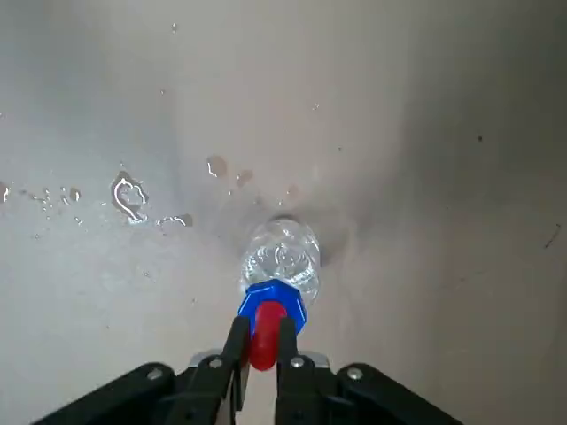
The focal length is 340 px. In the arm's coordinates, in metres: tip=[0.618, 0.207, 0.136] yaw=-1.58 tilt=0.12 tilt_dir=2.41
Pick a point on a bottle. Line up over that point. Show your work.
Bottle: pixel (282, 252)
Spot straight below the gripper: (265, 334)
Offset right in the picture ≈ 0.001 m
Offset up in the picture ≈ 0.015 m
Picture right, in the arm's axes = (cos(yaw), sin(yaw)) = (cos(-1.58), sin(-1.58)) = (-0.009, -1.000)
Picture up, in the arm's axes = (-sin(yaw), cos(yaw)) = (1.000, -0.009)
Move = offset right × picture right + offset up × picture up = 0.001 × (-0.009, -1.000) + 0.015 × (1.000, -0.009) = (0.015, -0.001) m
Goal = tip + move = (0.618, 0.207) + (0.015, -0.001) = (0.633, 0.206) m
Length of the move = √(0.015² + (-0.001)²) = 0.015 m
Lined up before moving (within 0.02 m)? 0.015 < 0.02, so yes
